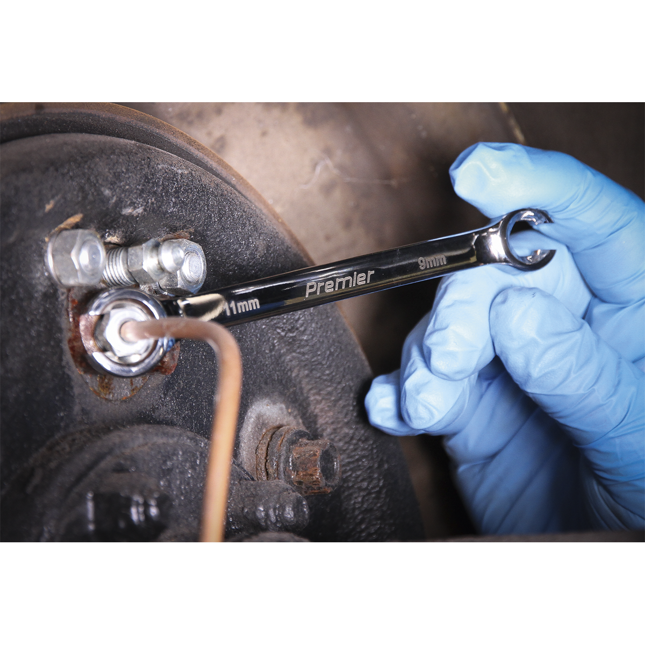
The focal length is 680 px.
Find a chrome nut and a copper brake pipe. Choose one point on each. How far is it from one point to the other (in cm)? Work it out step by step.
Chrome nut: at (115, 336), depth ~ 15.3 cm
Copper brake pipe: at (219, 414), depth ~ 13.7 cm
Difference in the image plane ~ 3.0 cm
Depth difference = 15.3 - 13.7 = 1.6 cm
Distance = sqrt(difference in the image plane**2 + depth difference**2) = sqrt(3.0**2 + 1.6**2) = 3.4 cm
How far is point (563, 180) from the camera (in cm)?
21.9
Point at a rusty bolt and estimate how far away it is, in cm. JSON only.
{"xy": [298, 460], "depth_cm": 19.8}
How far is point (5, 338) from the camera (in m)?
0.14
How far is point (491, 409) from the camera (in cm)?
25.4
